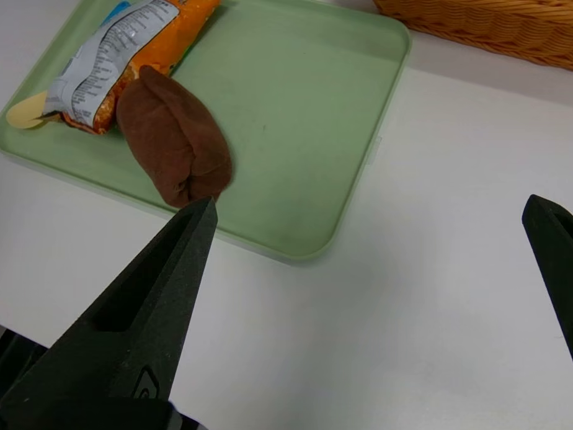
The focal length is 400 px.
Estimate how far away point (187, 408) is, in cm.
31.7
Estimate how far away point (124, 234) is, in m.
0.369
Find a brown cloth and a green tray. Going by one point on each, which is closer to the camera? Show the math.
Brown cloth: pixel (166, 123), depth ≈ 32.1 cm
Green tray: pixel (290, 67), depth ≈ 40.9 cm
Compare the depths: 32.1 < 40.9
Answer: brown cloth
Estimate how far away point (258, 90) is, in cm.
40.3
